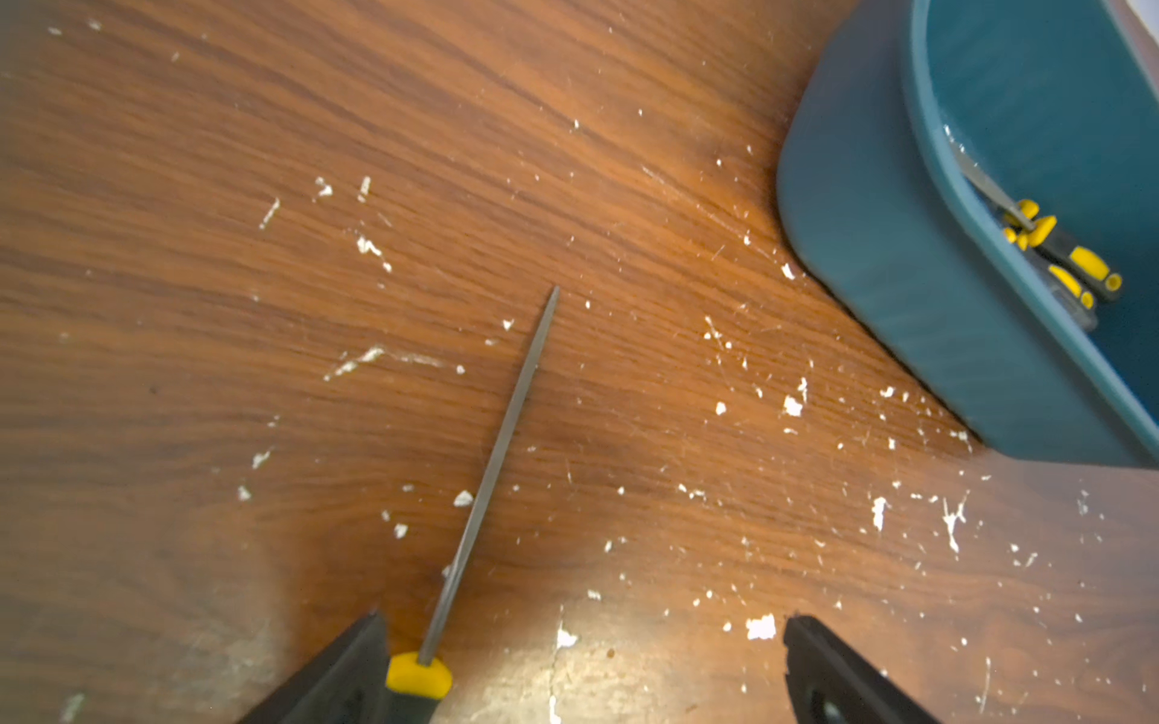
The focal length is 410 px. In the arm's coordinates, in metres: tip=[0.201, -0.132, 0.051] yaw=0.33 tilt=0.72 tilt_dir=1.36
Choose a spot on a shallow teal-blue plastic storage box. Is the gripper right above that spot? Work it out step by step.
Shallow teal-blue plastic storage box: at (1024, 71)
Spot straight below the gripper: (533, 580)
Error right in the image ≈ 0.244 m
Error up in the image ≈ 0.219 m
Image right, in the arm's axes = (cos(yaw), sin(yaw)) = (cos(0.33), sin(0.33)) = (0.946, 0.324)
Image up, in the arm's axes = (-sin(yaw), cos(yaw)) = (-0.324, 0.946)
Move = error right × image right + error up × image up = 0.244 × (0.946, 0.324) + 0.219 × (-0.324, 0.946) = (0.160, 0.286) m
New position = tip + move = (0.201, -0.132) + (0.160, 0.286) = (0.361, 0.154) m
Distance to move = √(0.160² + 0.286²) = 0.328 m
Lined up (within 0.02 m)? 0.328 ≥ 0.02, so no
